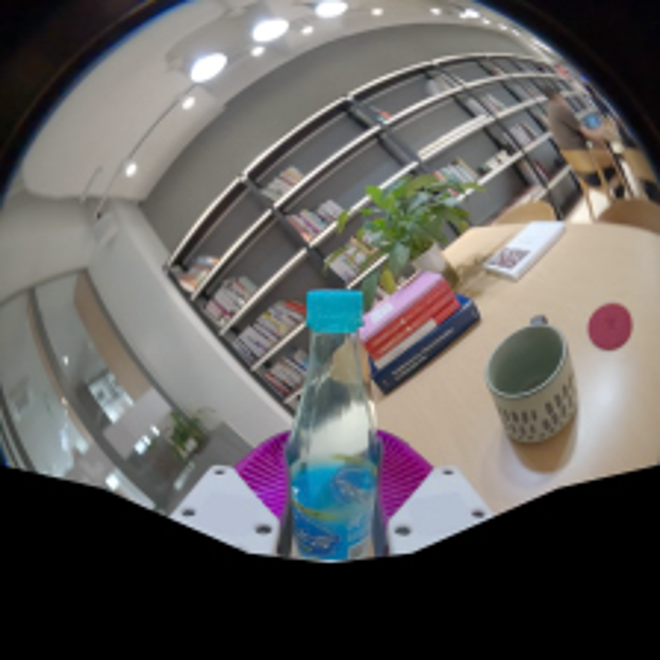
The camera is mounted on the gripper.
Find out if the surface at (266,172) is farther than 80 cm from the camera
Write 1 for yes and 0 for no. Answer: 1
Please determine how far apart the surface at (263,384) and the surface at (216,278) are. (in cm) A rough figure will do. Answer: About 105 cm.
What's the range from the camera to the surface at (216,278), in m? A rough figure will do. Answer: About 2.14 m.
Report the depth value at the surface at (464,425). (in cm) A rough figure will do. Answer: About 29 cm.
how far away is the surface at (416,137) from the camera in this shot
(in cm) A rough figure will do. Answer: About 167 cm.
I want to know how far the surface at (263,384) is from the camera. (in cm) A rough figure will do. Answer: About 221 cm.
